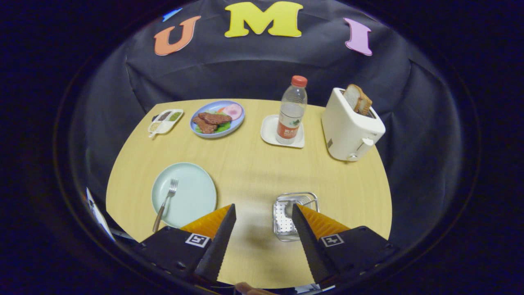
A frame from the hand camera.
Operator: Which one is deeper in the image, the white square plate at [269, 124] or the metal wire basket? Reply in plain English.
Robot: Of the pair the metal wire basket and the white square plate at [269, 124], the one farther out is the white square plate.
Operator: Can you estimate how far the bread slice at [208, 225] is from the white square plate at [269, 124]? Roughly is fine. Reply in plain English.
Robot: The white square plate at [269, 124] and the bread slice at [208, 225] are 41 cm apart.
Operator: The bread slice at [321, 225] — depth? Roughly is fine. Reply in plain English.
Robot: The camera sees the bread slice at [321, 225] at a depth of 9 cm.
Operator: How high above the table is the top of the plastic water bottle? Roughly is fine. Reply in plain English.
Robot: The top of the plastic water bottle is 22 cm above the table.
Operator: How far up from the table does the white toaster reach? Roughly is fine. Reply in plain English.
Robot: As it sits, the white toaster is 18 cm tall.
